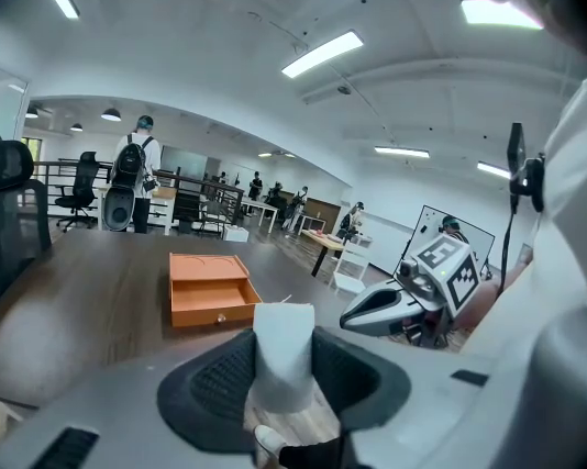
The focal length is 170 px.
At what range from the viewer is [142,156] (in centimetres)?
119.2

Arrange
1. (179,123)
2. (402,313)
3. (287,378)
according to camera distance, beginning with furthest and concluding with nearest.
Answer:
(179,123)
(402,313)
(287,378)

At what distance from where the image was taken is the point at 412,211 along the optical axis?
405.8 cm

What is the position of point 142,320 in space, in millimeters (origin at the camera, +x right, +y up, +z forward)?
(-364, -203, 276)

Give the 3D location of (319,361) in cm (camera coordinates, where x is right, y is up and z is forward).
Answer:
(1.9, -8.4, 9.2)

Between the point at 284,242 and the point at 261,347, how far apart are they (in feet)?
13.962

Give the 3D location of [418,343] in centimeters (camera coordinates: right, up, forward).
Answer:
(18.4, -15.1, 18.2)

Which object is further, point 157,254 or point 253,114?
point 253,114

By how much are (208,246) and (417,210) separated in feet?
16.309

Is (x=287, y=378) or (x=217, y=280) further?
(x=217, y=280)

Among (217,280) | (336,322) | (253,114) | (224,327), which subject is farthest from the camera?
(253,114)

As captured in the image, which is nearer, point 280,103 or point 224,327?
point 224,327

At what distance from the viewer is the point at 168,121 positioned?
3.463 metres

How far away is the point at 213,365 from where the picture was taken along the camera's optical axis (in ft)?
0.188

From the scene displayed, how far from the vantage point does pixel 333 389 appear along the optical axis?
7.5 centimetres

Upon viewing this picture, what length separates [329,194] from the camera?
5.993 meters

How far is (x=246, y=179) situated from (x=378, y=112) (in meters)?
4.283

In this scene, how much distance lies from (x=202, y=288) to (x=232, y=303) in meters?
0.107

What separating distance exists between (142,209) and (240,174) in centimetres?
426.3

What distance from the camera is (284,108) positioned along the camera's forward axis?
3.289 meters

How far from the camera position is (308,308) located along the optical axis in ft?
0.341

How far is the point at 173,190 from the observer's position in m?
2.279

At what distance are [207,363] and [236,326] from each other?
0.405 m
